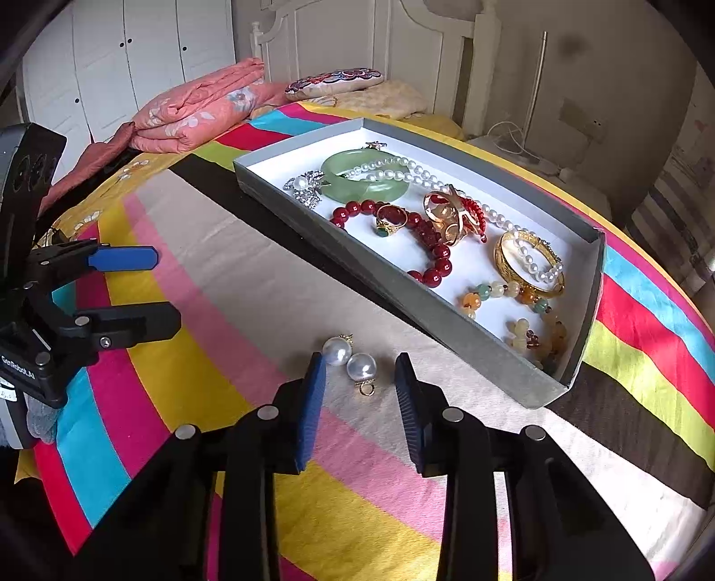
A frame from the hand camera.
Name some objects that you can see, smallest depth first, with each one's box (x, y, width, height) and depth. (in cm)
- gray jewelry box: [234, 118, 371, 290]; 10.5 cm
- multicolored bead bracelet: [462, 281, 105, 94]; 12.4 cm
- pearl earring: [322, 335, 55, 61]; 12.6 cm
- gold bangle: [494, 231, 71, 67]; 15.9 cm
- gold ring: [375, 204, 33, 33]; 17.7 cm
- red bead bracelet: [329, 200, 124, 88]; 17.8 cm
- green jade bangle: [321, 148, 88, 56]; 19.7 cm
- silver pearl brooch: [283, 170, 41, 40]; 19.8 cm
- white pearl necklace: [343, 156, 106, 37]; 23.9 cm
- pink folded blanket: [130, 58, 158, 95]; 70.1 cm
- patterned pillow: [285, 68, 99, 33]; 72.5 cm

